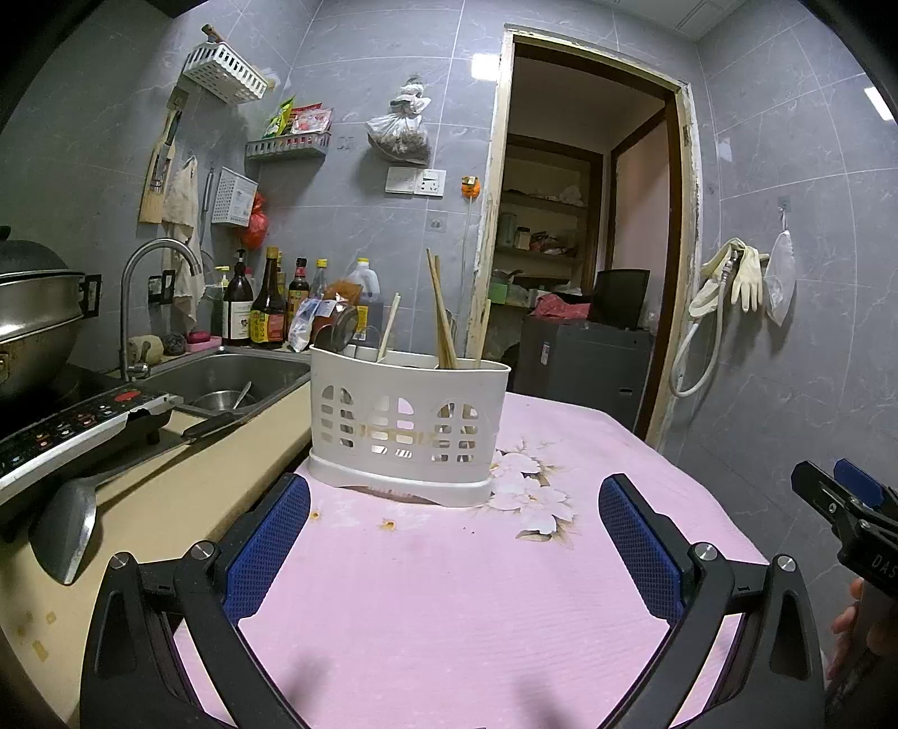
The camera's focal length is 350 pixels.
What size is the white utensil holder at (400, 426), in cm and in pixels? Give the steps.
True span ~ 17.3 cm
Opposite edges: (312, 415), (496, 437)
Apparent span = sqrt((496 - 312)**2 + (437 - 415)**2) = 185 px
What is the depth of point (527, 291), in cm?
216.9
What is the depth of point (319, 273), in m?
0.935
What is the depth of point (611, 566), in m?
0.229
